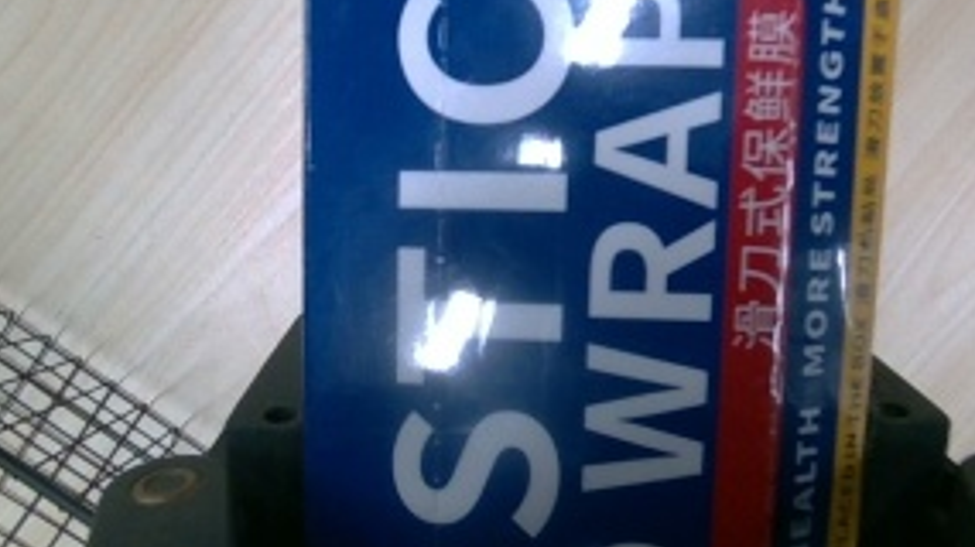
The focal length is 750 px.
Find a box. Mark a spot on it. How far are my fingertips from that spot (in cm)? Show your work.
Where the fingertips would meet: pixel (546, 350), depth ≈ 11.4 cm
Box: pixel (600, 63), depth ≈ 6.3 cm
Forward = object depth − fingertip depth = 6.3 − 11.4 = -5.1 cm
Right of the fingertips ≈ 0.0 cm
Down from the fingertips ≈ -2.8 cm
Straight-line distance = √(forward² + right² + down²) = √((-5.1)² + 0.0² + (-2.8)²) = 5.8 cm
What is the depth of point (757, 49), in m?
0.063
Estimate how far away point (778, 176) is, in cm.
6.4
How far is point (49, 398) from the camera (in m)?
0.246
